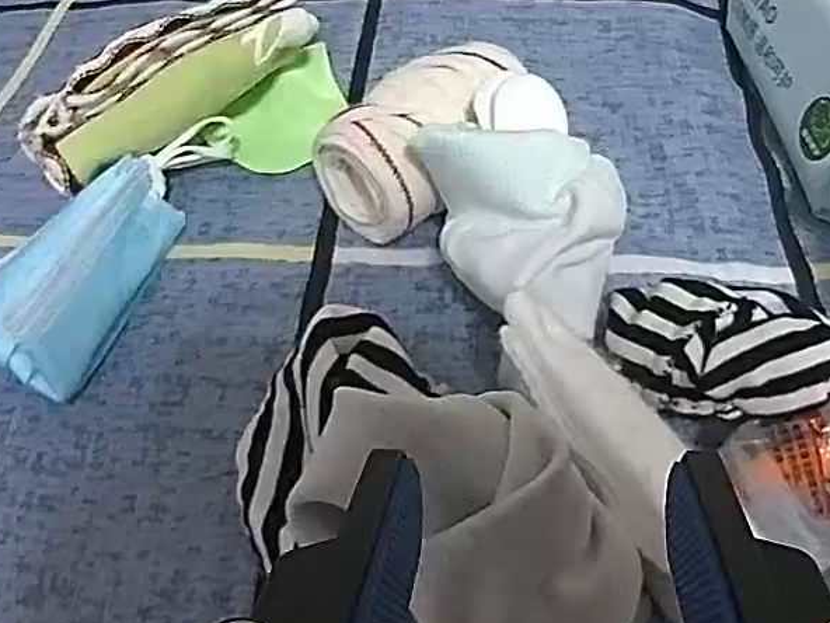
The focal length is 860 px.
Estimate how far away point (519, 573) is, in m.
0.15
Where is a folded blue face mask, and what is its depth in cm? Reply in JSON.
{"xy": [69, 284], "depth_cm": 23.1}
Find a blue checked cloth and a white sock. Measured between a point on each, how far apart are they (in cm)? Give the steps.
Blue checked cloth: at (9, 519), depth: about 20.4 cm
White sock: at (541, 239), depth: about 23.0 cm
Difference across the image: about 17.0 cm
Depth difference = 23.0 - 20.4 = 2.6 cm
Distance = sqrt(difference across the image^2 + depth difference^2) = sqrt(17.0^2 + 2.6^2) = 17.2 cm
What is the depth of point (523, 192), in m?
0.24
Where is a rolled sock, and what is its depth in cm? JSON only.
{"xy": [387, 157], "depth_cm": 26.0}
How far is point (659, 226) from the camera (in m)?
0.30
